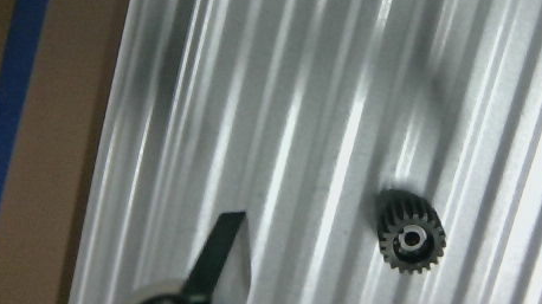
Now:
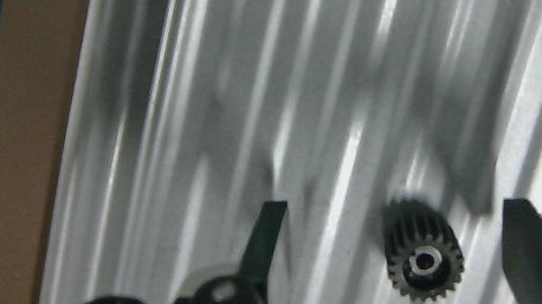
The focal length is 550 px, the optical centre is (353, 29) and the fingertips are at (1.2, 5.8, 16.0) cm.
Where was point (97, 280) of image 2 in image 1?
[122, 260]
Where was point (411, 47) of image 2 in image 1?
[400, 53]
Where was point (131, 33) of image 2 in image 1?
[160, 40]
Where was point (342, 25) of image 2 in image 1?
[342, 33]
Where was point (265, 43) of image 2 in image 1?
[275, 47]
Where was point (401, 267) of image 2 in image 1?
[391, 243]
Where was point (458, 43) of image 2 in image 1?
[441, 49]
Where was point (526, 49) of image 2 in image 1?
[498, 54]
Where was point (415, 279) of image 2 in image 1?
[404, 254]
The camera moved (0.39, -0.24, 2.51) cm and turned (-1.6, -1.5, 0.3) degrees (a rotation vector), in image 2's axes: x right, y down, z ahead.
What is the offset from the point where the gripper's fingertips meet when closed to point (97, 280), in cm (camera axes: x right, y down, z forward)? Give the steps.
Match in image 1: (122, 260)
Lens distortion: small
Corrected for the turn = (122, 260) rotated by (1.6, 1.5, -0.3) degrees = (142, 241)
Parallax in x = 142 - 97 = 45 px
Pixels from centre = 142 - 353 = -211 px
Depth = (focal length × move right - pixels from centre × move ahead) / parallax = (550 × 0.39 - (-211) × 2.51) / 45 = (214.5 - (-529.61)) / 45 = 744.11 / 45 = 16.5 cm
Right of the camera = (x - centre x) × depth / focal length = (97 - 353) × 16.5 / 550 = -7.7 cm
Down from the camera = (y - centre y) × depth / focal length = (280 - 29) × 16.5 / 550 = 7.5 cm
From the fingertips = (right, down, depth) - fingertips = (-7.7, 7.5, 16.5) - (1.2, 5.8, 16.0) = (-8.9, 1.7, 0.5) cm
Would closing now pinch that exact spot? no
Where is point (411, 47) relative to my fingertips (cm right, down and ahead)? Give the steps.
Match in image 1: (400, 53)
Lens distortion: small
Corrected for the turn = (400, 53) rotated by (1.6, 1.5, -0.3) degrees = (415, 37)
Parallax in y = 37 - 47 = -10 px
Pixels from centre = 37 - 29 = 8 px
Depth = (focal length × move down - pixels from centre × move ahead) / parallax = (550 × (-0.24) - 8 × 2.51) / (-10) = (-132 - 20.08) / (-10) = -152.08 / (-10) = 15.2 cm
Right of the camera = (x - centre x) × depth / focal length = (411 - 353) × 15.2 / 550 = 1.6 cm
Down from the camera = (y - centre y) × depth / focal length = (47 - 29) × 15.2 / 550 = 0.5 cm
From the fingertips = (right, down, depth) - fingertips = (1.6, 0.5, 15.2) - (1.2, 5.8, 16.0) = (0.4, -5.3, -0.8) cm
Would closing now pinch that exact spot? no
